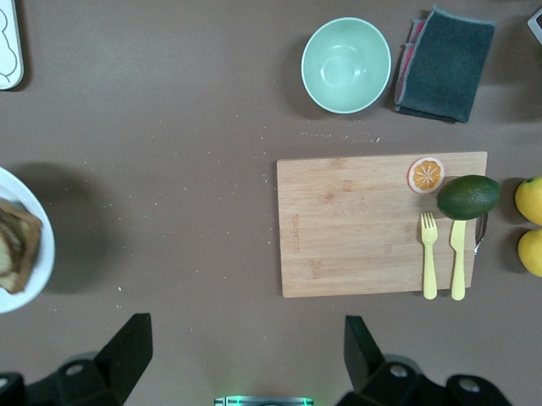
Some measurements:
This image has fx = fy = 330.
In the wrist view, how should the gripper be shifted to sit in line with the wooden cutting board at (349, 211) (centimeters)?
Right 13.6cm; up 0.7cm
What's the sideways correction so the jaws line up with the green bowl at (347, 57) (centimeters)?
Right 12.0cm
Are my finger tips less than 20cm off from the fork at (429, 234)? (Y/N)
N
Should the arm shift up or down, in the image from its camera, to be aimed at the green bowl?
Up
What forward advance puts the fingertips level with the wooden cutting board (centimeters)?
Around 36.2cm
